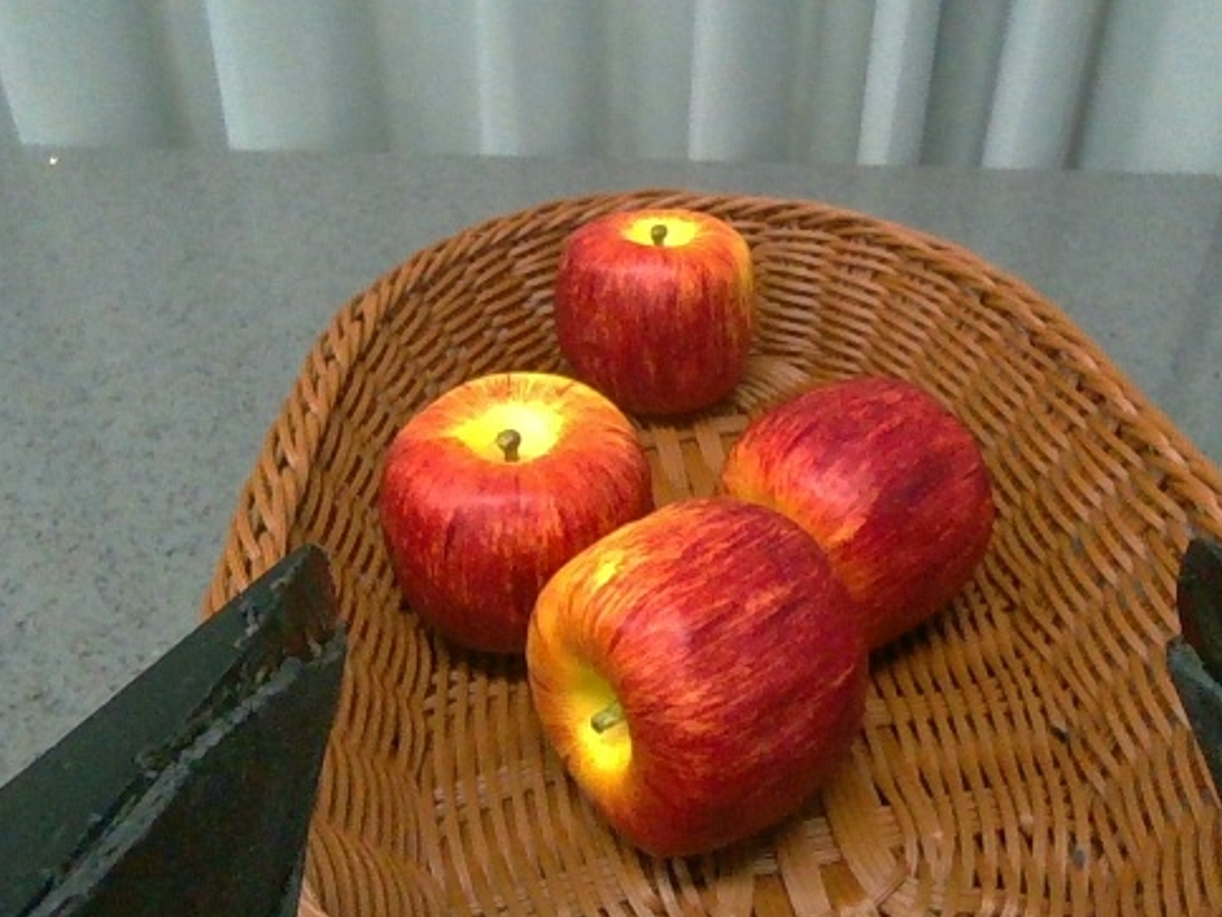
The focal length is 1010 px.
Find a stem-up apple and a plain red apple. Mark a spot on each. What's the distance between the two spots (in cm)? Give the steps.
Stem-up apple: pixel (511, 503), depth ≈ 23.5 cm
Plain red apple: pixel (867, 498), depth ≈ 24.0 cm
Offset in the image plane ≈ 8.4 cm
Depth offset = 24.0 − 23.5 = 0.5 cm
Straight-line distance = √(offset in the image plane² + depth offset²) = √(8.4² + 0.5²) = 8.4 cm
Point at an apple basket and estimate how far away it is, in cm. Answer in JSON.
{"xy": [1028, 736], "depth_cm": 24.9}
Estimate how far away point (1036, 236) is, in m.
0.55
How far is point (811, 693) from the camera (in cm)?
19.8
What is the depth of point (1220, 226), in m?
0.56
